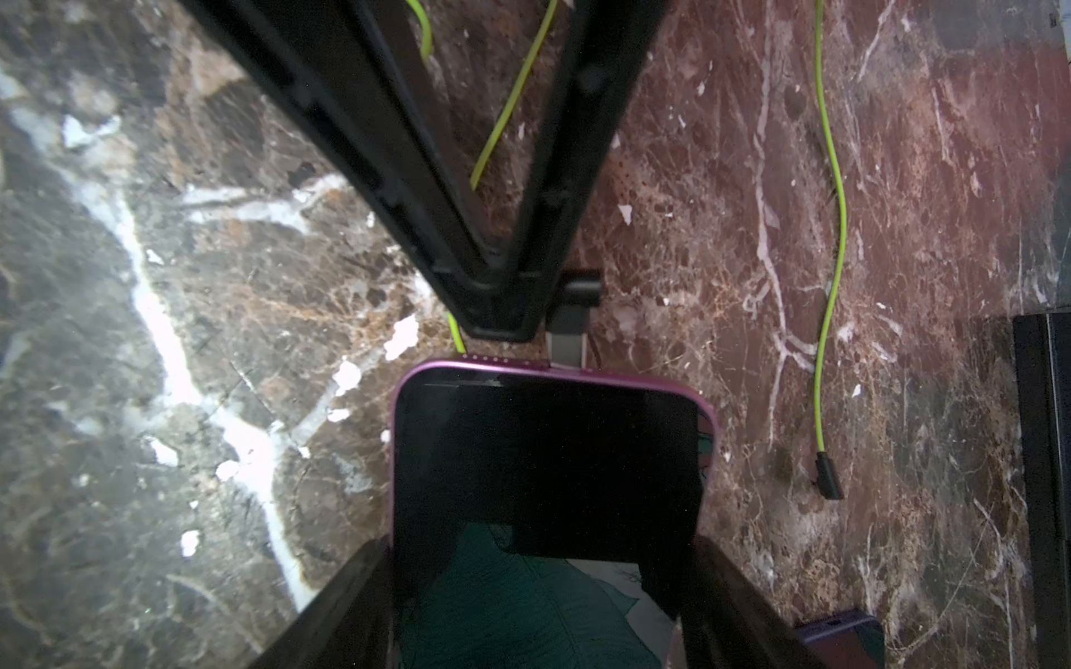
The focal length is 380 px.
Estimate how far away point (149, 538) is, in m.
0.100
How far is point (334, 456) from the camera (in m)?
0.116
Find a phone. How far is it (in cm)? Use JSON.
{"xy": [548, 465], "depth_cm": 8.0}
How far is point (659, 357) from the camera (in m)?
0.159
